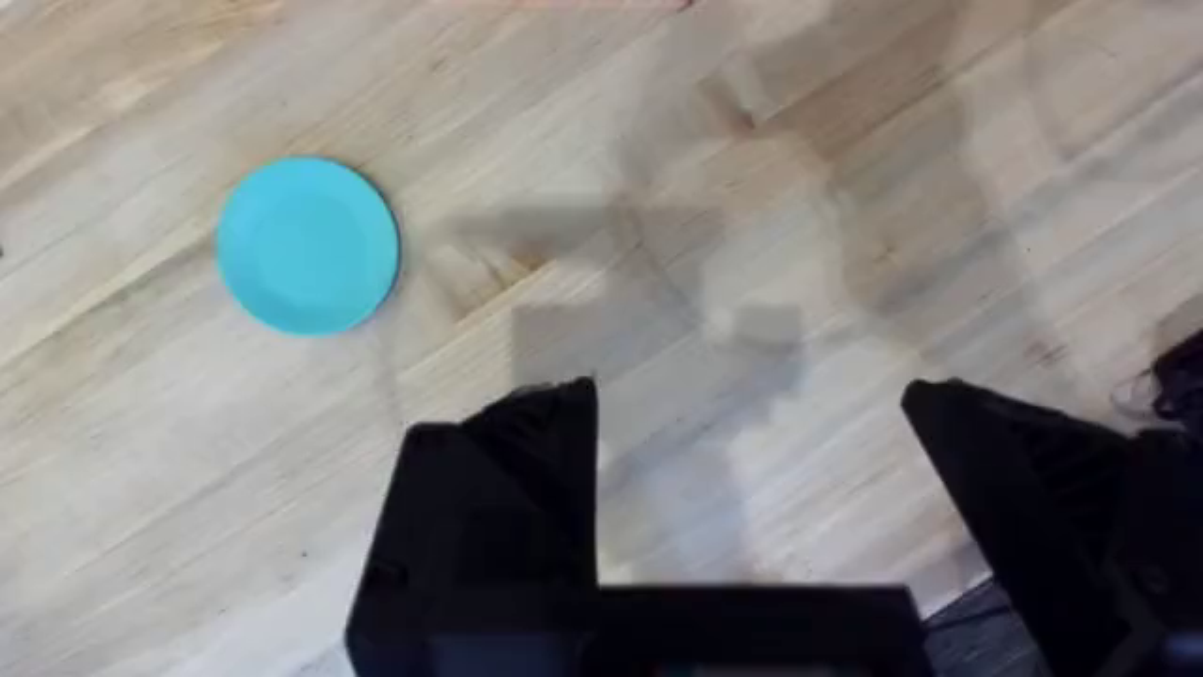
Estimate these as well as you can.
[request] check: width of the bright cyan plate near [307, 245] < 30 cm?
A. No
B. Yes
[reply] B
